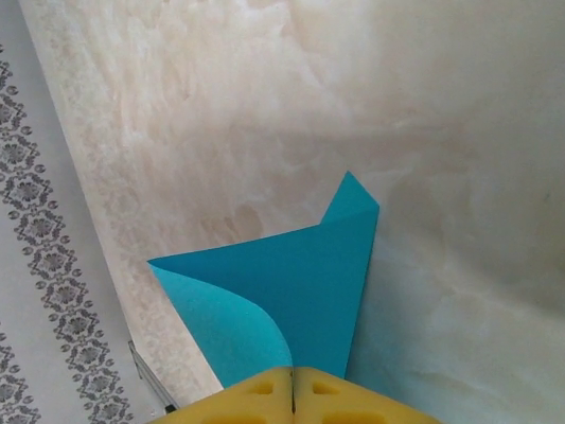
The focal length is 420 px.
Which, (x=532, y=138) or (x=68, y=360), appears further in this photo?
(x=68, y=360)

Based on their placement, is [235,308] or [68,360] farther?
[68,360]

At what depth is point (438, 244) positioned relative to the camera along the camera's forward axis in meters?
0.112

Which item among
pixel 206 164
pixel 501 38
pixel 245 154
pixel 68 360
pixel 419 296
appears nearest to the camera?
pixel 501 38

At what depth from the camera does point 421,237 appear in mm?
116

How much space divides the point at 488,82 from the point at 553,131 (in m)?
0.017

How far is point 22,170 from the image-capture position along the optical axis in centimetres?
64.1

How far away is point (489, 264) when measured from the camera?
0.329 ft

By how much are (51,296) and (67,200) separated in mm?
158

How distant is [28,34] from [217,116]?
60.2cm

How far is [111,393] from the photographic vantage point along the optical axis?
0.743 metres

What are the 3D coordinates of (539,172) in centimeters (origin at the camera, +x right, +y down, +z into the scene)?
(5.3, -0.8, 8.5)

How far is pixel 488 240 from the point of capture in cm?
9.9

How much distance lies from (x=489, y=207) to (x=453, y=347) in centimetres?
4.5

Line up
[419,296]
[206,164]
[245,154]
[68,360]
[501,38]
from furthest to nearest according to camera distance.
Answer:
[68,360] > [206,164] > [245,154] > [419,296] > [501,38]

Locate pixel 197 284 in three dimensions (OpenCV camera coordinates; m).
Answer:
(-0.026, 0.023, 0.129)

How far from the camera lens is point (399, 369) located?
0.140 metres

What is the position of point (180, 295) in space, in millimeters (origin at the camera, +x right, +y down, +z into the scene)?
(-34, 28, 139)

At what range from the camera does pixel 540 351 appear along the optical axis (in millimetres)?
95

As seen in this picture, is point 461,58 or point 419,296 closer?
point 461,58

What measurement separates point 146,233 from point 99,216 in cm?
23.9

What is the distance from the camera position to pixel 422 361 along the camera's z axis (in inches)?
5.11

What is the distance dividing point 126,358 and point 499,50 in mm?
805
